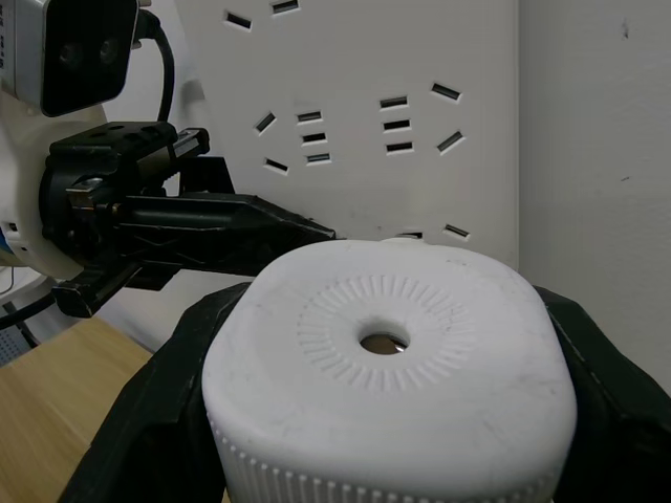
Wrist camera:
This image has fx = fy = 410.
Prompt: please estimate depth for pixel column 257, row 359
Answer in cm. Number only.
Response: 6.2

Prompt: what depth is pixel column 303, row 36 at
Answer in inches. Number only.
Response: 3.9

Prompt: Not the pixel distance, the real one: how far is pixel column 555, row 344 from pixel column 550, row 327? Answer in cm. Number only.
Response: 0.4

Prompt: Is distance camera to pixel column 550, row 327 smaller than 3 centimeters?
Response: No.

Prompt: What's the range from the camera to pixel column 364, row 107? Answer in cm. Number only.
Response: 10.8

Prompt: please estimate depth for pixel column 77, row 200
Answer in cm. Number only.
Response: 12.9

